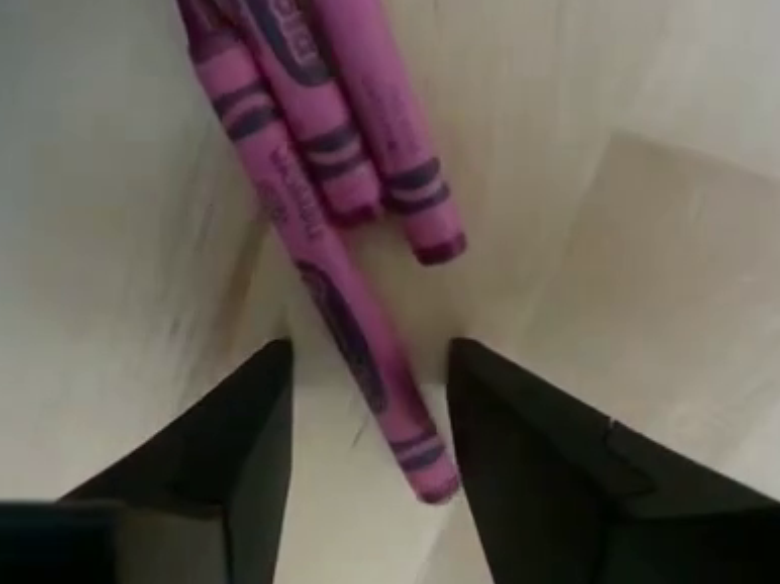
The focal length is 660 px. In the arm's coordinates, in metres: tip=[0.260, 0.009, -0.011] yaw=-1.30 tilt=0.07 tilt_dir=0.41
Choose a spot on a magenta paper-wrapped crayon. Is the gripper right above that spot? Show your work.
Magenta paper-wrapped crayon: at (231, 81)
Where the gripper would land: (376, 363)
Offset right in the image ≈ -0.022 m
Offset up in the image ≈ 0.045 m
Image right, in the arm's axes = (cos(yaw), sin(yaw)) = (cos(-1.30), sin(-1.30)) = (0.267, -0.964)
Image up, in the arm's axes = (-sin(yaw), cos(yaw)) = (0.964, 0.267)
Move = offset right × image right + offset up × image up = -0.022 × (0.267, -0.964) + 0.045 × (0.964, 0.267) = (0.038, 0.033) m
Target = tip + move = (0.260, 0.009) + (0.038, 0.033) = (0.298, 0.042) m
Distance to move = √(0.038² + 0.033²) = 0.050 m
Lined up (within 0.02 m)? 0.050 ≥ 0.02, so no
